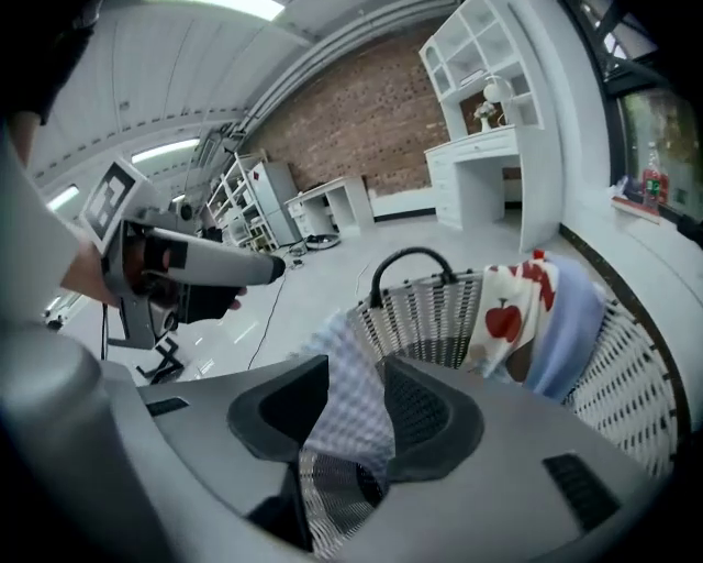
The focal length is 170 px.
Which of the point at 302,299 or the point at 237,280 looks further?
the point at 302,299

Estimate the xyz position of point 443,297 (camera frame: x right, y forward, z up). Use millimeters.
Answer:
(140, 242, -38)

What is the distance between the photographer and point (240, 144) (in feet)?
8.95

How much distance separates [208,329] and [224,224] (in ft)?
12.97

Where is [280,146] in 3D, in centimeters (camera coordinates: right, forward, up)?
(-132.5, 246.5, 230.4)

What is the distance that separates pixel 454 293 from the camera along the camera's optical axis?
0.23 m

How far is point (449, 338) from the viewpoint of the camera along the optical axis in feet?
0.89

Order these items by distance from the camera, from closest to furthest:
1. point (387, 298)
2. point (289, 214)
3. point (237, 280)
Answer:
point (237, 280) → point (387, 298) → point (289, 214)

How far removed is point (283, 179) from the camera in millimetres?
2537

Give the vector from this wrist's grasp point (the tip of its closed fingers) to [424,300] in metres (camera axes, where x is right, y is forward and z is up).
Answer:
(0.119, 0.142, 0.010)

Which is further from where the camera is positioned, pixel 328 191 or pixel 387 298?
pixel 328 191

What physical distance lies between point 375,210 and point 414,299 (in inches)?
91.99

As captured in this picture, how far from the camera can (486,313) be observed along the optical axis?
0.20m

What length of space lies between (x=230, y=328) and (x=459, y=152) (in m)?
2.13

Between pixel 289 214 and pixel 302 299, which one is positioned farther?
pixel 289 214

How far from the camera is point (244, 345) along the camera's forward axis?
0.85 m

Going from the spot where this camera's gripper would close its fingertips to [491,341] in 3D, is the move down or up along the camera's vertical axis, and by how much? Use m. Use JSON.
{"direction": "down", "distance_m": 0.048}

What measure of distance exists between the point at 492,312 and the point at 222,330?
1.54m

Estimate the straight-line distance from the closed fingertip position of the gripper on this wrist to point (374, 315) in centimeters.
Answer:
14.8

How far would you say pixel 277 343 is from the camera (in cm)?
80.4

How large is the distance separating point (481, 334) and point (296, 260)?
6.023 feet

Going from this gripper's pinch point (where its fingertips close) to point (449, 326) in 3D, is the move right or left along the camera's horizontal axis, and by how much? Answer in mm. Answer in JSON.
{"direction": "right", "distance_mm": 175}

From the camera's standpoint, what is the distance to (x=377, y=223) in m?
2.34

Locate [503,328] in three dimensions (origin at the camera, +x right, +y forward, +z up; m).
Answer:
(0.207, 0.178, -0.076)

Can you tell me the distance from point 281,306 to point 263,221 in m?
2.41

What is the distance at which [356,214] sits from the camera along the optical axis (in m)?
2.01

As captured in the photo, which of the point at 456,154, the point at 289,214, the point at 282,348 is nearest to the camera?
the point at 282,348
